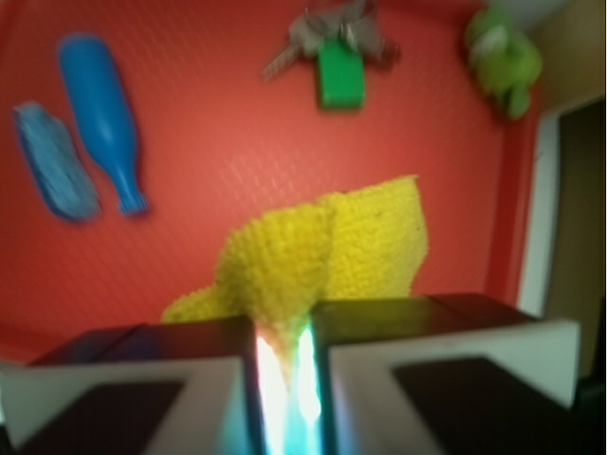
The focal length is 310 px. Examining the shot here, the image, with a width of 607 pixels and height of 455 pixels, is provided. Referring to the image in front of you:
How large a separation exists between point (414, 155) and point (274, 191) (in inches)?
4.67

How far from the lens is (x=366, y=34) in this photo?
0.760 feet

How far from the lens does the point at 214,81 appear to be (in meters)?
0.241

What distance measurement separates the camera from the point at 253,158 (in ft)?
0.796

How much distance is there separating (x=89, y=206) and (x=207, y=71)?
136mm

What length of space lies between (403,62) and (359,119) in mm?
64

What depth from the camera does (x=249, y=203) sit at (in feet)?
0.792

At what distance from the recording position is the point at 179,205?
9.36 inches

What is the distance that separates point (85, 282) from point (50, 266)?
0.030 metres

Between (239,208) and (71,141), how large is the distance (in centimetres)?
13.5

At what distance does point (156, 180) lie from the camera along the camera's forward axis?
0.775 ft

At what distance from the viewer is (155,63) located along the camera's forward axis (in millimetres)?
238

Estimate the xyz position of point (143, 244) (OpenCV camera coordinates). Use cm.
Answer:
(-11.0, 0.9, 23.5)

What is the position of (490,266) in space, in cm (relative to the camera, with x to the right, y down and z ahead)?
(16.5, 2.8, 24.7)

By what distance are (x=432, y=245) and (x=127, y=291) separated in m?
0.243

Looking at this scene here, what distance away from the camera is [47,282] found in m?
0.228

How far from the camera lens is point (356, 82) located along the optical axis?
9.30 inches

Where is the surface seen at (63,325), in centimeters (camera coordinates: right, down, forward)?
(-17.3, 7.2, 22.9)
